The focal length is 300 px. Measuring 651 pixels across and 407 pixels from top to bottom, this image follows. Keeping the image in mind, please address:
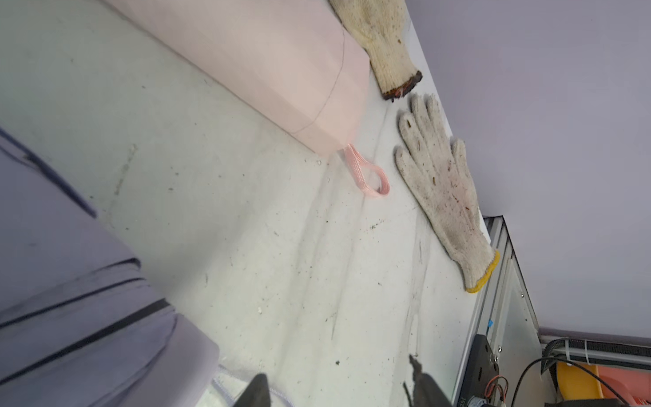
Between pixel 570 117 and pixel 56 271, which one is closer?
pixel 56 271

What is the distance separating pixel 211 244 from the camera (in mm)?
150

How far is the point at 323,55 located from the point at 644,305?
24.24 inches

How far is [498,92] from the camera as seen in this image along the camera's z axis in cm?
39.2

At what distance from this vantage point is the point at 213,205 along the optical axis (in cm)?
15.4

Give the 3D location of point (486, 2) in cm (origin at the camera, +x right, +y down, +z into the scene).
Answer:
(19.1, -22.1, 35.2)

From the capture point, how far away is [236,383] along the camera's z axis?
0.147 m

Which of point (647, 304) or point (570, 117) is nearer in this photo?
point (570, 117)

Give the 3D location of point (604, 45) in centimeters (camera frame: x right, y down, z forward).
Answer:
(30.5, -16.1, 31.2)

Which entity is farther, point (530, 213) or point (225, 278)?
point (530, 213)

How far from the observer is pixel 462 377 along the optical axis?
31.2 cm

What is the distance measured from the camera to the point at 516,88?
37.8 centimetres

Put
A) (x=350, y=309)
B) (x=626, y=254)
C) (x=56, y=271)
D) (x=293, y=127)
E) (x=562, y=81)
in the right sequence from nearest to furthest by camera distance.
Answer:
(x=56, y=271) → (x=293, y=127) → (x=350, y=309) → (x=562, y=81) → (x=626, y=254)

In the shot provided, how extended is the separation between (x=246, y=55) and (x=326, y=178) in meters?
0.085

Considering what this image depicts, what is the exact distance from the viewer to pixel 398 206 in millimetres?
270

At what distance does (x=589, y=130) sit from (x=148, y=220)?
18.63 inches

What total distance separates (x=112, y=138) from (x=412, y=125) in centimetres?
24.7

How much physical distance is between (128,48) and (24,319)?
0.357ft

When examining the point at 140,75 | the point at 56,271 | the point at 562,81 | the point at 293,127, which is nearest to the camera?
the point at 56,271

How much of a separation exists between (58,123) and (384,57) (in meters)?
0.236

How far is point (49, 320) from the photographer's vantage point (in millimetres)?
83

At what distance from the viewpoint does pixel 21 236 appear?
0.081 metres

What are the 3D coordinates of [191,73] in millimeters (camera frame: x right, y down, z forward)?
(-66, -60, 158)
